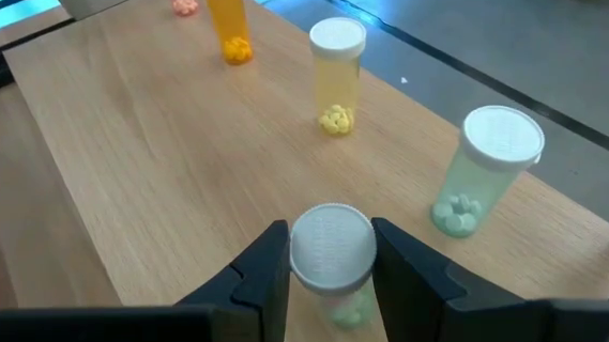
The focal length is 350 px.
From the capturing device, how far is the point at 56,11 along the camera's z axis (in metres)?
0.616

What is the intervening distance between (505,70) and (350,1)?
3.387ft

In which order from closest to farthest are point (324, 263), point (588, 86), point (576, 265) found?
1. point (324, 263)
2. point (576, 265)
3. point (588, 86)

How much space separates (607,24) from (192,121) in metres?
2.533

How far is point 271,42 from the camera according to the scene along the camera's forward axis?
26.8 centimetres

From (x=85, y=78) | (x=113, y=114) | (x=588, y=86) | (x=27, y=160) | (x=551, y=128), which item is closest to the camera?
(x=113, y=114)

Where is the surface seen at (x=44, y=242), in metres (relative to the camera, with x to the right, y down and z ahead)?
(-0.263, 0.072, 0.341)

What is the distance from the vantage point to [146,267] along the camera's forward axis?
0.165m

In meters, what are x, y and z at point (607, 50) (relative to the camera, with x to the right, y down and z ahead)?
(1.537, -0.612, 1.780)

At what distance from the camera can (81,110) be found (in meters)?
0.235

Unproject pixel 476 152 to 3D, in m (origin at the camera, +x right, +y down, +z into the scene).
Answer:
(0.060, -0.006, 0.121)

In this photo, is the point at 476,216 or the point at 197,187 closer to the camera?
the point at 476,216

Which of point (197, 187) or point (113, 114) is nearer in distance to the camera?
point (197, 187)

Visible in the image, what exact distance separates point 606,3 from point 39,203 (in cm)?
280.0

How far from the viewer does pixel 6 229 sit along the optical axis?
1.158 feet

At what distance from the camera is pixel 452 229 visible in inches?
6.42

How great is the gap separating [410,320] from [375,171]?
0.123 meters

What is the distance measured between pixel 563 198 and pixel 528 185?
1.6cm

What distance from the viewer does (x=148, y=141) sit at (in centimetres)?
21.4

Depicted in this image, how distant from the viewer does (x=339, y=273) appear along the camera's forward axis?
0.317 feet

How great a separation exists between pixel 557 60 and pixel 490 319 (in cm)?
219.8

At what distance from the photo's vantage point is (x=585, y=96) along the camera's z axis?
1.596 m
